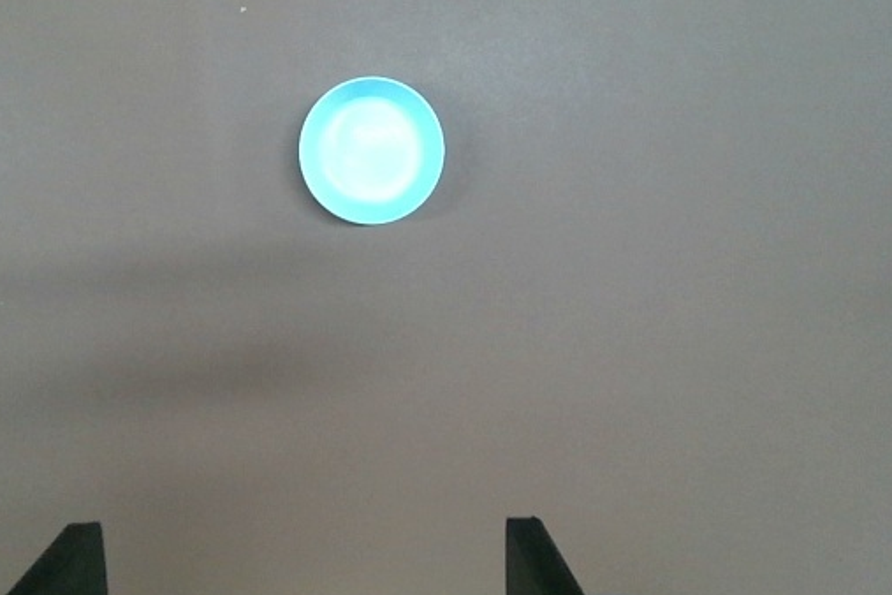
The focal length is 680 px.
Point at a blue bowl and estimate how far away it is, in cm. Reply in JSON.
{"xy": [372, 148], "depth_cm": 59.3}
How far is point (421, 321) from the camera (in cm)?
62.8
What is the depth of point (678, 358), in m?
0.632
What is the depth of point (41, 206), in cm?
61.0
